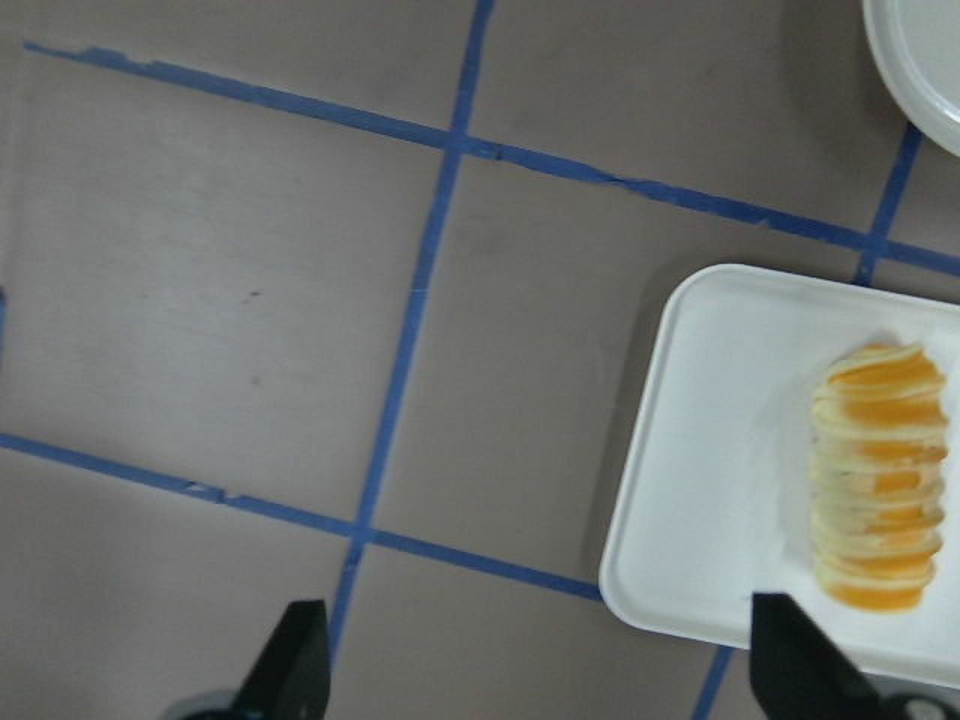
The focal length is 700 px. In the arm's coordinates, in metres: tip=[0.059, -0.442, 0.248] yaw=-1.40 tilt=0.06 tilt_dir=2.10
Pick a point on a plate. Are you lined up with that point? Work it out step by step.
Plate: at (711, 516)
Spot straight below the gripper: (529, 401)
Offset right in the image ≈ 0.107 m
Offset up in the image ≈ -0.072 m
Image right, in the arm's axes = (cos(yaw), sin(yaw)) = (cos(-1.40), sin(-1.40)) = (0.170, -0.985)
Image up, in the arm's axes = (-sin(yaw), cos(yaw)) = (0.985, 0.170)
Move = offset right × image right + offset up × image up = 0.107 × (0.170, -0.985) + (-0.072) × (0.985, 0.170) = (-0.053, -0.118) m
Target = tip + move = (0.059, -0.442) + (-0.053, -0.118) = (0.006, -0.560) m
Length of the move = √((-0.053)² + (-0.118)²) = 0.129 m
Lined up (within 0.02 m)? 0.129 ≥ 0.02, so no
